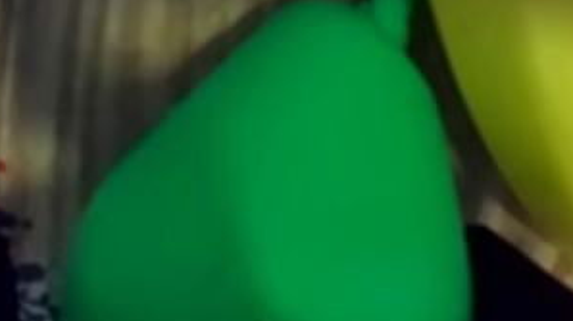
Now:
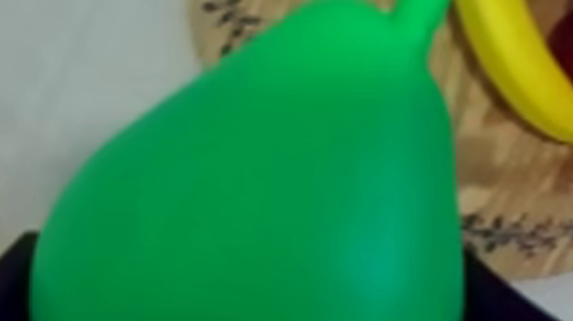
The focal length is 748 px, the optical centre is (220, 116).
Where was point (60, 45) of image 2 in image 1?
out of view
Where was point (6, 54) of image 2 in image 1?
out of view
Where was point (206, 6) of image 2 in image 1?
out of view
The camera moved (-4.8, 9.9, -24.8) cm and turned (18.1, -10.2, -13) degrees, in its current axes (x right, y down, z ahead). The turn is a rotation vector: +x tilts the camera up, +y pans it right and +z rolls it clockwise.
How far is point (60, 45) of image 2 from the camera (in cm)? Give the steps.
Match in image 1: out of view, so can't triangulate
Depth by eye: about 42.8 cm
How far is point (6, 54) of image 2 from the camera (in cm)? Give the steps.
Match in image 1: out of view, so can't triangulate
Depth by eye: about 43.7 cm
